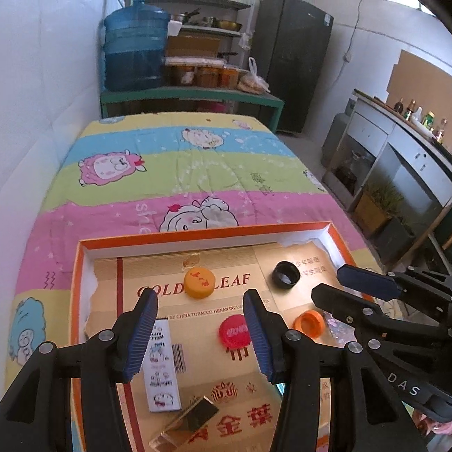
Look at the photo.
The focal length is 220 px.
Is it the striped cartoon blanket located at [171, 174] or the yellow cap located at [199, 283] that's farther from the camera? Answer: Farther: the striped cartoon blanket
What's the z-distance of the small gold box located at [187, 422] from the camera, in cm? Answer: About 11.2cm from the camera.
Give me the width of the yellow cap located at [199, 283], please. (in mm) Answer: Approximately 29mm.
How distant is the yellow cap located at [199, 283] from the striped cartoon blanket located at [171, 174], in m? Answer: Roughly 0.197m.
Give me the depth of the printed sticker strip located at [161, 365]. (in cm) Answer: Roughly 14.2cm.
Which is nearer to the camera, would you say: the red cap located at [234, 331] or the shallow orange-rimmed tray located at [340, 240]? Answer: Looks like the red cap.
